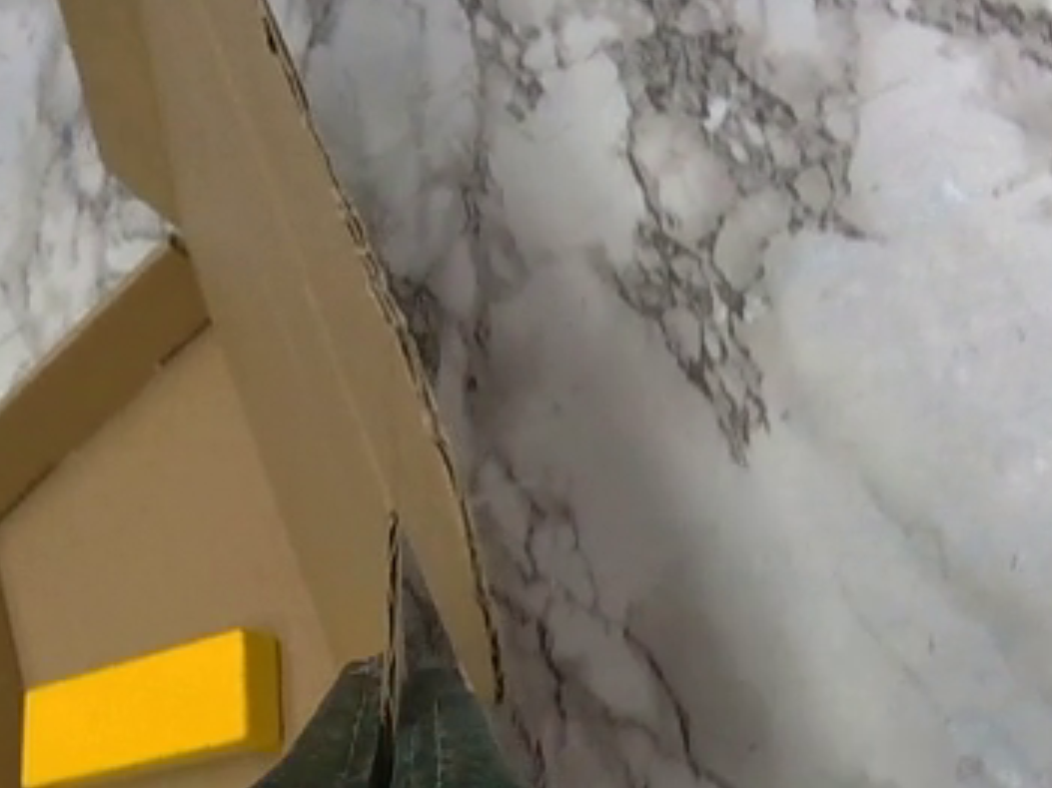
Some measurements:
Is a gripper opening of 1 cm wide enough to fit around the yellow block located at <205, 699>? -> no
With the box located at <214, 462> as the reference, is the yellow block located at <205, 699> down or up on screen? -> down
